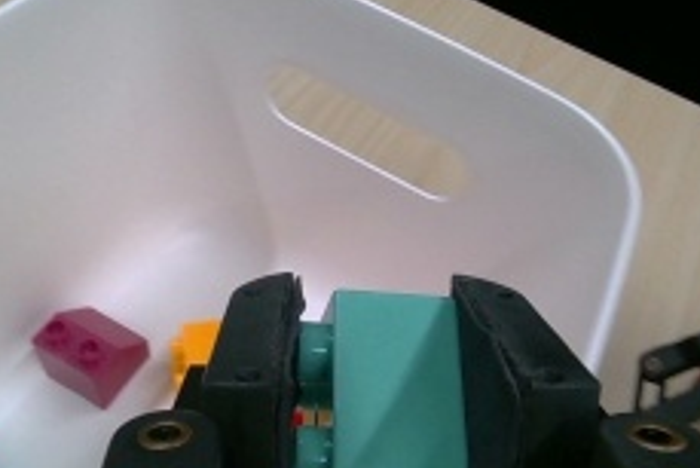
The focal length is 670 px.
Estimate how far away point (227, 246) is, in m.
0.324
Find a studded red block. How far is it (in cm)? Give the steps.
Pixel: (90, 353)
Edge pixels: (42, 324), (129, 376)
Span in the image = sqrt((129 - 42)**2 + (376 - 324)**2) = 101 px
Actual span ~ 4.0 cm
Depth = focal length * actual span / span in the image = 670 * 4.0 / 101 = 26.5 cm
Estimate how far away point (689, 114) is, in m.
0.455
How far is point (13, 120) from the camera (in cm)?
20.9
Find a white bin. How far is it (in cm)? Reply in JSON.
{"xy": [71, 166], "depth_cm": 24.5}
